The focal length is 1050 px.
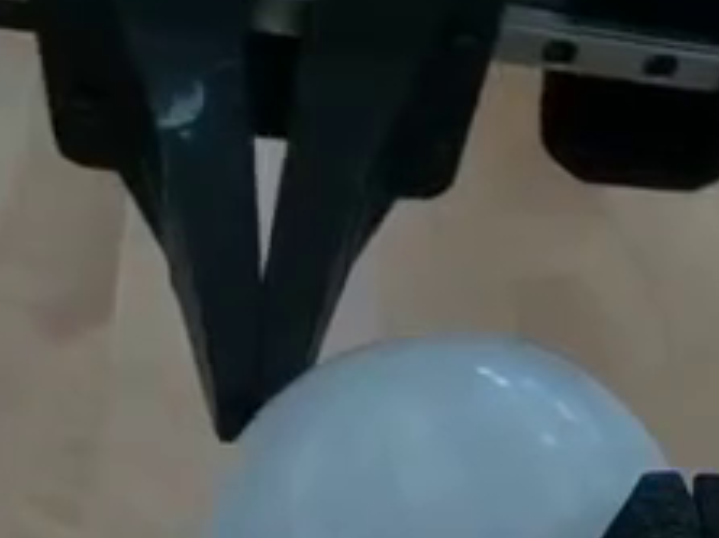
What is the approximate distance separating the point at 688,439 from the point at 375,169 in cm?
17.9

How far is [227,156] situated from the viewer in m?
0.153

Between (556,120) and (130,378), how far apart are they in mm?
182

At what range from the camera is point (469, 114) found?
7.37 inches

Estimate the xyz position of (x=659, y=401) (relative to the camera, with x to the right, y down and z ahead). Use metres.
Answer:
(0.092, 0.041, 0.312)

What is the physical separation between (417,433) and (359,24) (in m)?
0.075

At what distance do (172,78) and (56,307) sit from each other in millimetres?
229

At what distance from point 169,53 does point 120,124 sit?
0.101ft

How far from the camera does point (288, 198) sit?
15.2 cm

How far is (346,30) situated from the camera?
0.164 metres

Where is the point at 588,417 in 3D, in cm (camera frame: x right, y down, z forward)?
(2.6, 1.7, 11.6)

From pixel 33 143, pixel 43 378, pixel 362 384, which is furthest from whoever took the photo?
pixel 33 143

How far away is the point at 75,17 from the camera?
0.173 metres

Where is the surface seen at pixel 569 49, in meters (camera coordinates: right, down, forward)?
(0.039, -0.040, 0.193)

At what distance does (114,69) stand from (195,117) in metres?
0.017

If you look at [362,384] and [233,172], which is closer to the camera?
[362,384]

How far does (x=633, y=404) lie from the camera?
1.024 ft

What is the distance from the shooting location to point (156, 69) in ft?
0.518

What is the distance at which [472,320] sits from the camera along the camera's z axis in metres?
0.346

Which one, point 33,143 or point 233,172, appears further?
point 33,143

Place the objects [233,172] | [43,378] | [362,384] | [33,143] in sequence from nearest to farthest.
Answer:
[362,384]
[233,172]
[43,378]
[33,143]

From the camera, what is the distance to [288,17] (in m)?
0.188
